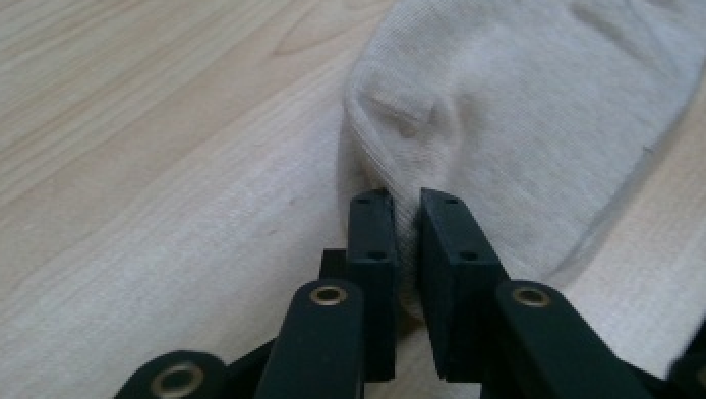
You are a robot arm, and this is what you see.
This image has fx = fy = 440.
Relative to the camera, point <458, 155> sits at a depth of 0.110 metres.
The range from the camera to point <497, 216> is 0.102 metres.
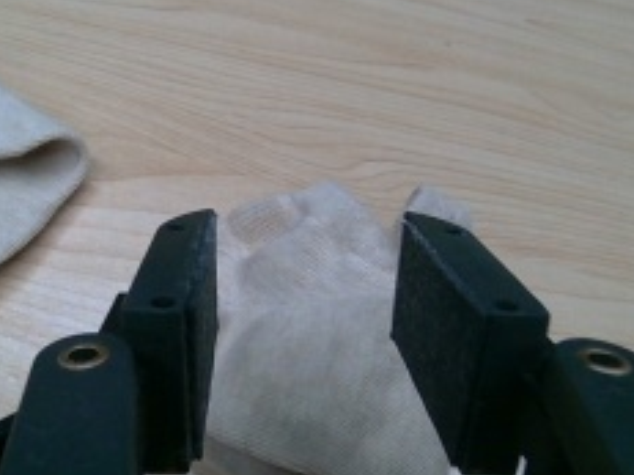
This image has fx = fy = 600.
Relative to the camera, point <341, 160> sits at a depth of 0.219 metres.
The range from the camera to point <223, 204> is 0.197 metres.
